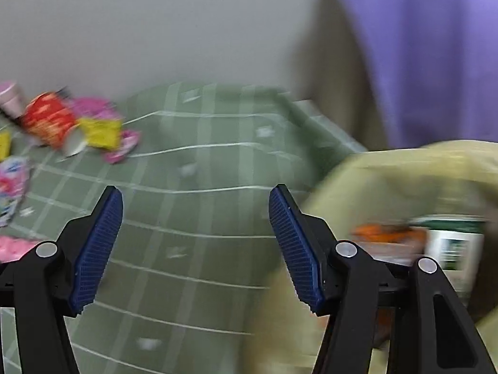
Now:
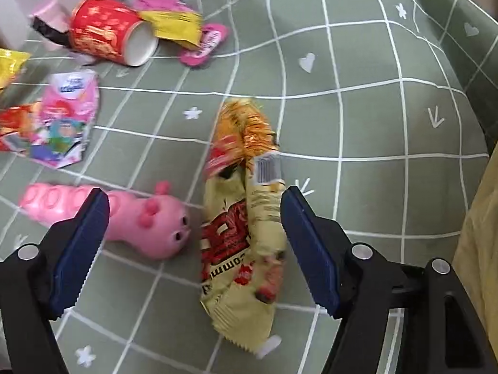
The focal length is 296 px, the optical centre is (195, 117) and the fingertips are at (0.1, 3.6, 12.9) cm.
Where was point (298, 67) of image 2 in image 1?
[184, 171]
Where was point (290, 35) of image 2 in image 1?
[181, 149]
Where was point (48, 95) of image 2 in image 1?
out of view
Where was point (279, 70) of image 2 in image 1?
[171, 172]
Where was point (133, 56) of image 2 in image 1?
[70, 148]
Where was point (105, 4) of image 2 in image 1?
[53, 104]
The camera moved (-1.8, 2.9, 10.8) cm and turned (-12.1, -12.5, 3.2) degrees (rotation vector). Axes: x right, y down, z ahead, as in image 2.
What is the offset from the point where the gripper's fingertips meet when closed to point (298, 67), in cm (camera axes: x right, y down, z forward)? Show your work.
In image 1: (184, 171)
Lens distortion: too large to triangulate
Depth by eye: about 21.4 cm
Right of the camera: about 7.9 cm
Down from the camera: about -3.8 cm
Offset = (right, down, depth) - fingertips = (7.9, -3.8, 21.4) - (0.1, 3.6, 12.9) = (7.8, -7.4, 8.5) cm
Would closing now pinch that exact spot? no
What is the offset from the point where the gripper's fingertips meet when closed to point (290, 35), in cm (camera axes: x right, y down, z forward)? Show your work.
In image 1: (181, 149)
Lens distortion: too large to triangulate
Depth by eye: about 21.5 cm
Right of the camera: about 7.4 cm
Down from the camera: about -6.4 cm
Offset = (right, down, depth) - fingertips = (7.4, -6.4, 21.5) - (0.1, 3.6, 12.9) = (7.3, -10.0, 8.6) cm
Would closing now pinch that exact spot? no
